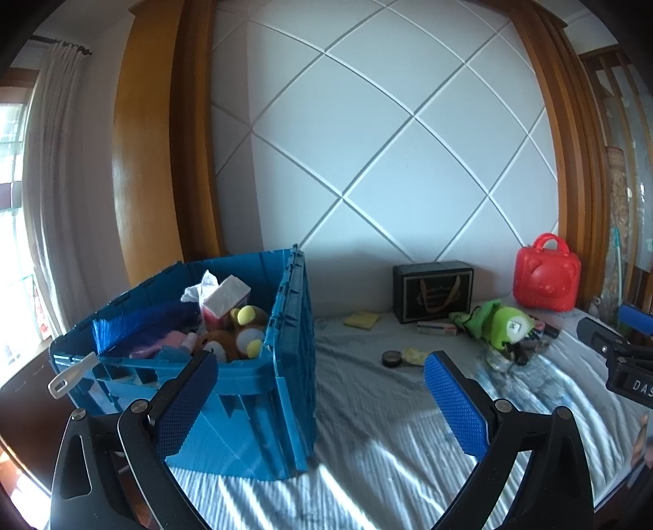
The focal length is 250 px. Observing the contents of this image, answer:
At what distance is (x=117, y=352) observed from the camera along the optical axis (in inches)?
9.50

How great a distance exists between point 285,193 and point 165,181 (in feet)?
1.381

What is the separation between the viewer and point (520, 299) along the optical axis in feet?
2.515

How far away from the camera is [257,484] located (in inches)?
12.59

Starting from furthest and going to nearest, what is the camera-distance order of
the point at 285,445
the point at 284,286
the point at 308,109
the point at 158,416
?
the point at 308,109, the point at 284,286, the point at 285,445, the point at 158,416

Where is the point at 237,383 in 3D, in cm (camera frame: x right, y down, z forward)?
(-7.8, 9.7, 21.0)

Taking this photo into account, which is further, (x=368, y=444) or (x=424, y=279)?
(x=424, y=279)

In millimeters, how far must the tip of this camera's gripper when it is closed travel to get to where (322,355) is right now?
611

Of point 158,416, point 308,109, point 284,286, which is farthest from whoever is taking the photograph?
point 308,109

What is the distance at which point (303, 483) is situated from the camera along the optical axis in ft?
1.062

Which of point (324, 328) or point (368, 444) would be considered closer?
point (368, 444)

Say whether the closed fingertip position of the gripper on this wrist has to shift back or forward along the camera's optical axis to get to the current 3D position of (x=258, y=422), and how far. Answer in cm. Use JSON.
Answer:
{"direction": "forward", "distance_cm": 12.5}

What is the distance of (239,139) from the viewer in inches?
30.41

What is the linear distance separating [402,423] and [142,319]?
1.687ft

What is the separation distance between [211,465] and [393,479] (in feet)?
1.007

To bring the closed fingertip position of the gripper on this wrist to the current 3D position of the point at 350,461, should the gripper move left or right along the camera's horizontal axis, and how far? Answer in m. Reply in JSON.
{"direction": "right", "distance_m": 0.051}

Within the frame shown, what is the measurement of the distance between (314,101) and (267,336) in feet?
2.765

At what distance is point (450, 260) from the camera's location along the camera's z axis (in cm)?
88.3

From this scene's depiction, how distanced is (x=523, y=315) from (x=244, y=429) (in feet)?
2.235

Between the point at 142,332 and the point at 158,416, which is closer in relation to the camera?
the point at 158,416

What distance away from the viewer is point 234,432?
25.9 centimetres

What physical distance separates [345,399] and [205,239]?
0.652 m

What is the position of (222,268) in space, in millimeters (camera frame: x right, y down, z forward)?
(-312, -32, 748)

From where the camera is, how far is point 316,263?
2.975ft

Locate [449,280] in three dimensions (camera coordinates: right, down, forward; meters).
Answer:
(0.429, 0.006, 0.773)

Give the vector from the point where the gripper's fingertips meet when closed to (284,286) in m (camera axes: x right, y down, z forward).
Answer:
(-0.057, -0.023, 0.249)

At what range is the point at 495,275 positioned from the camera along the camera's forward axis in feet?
2.950
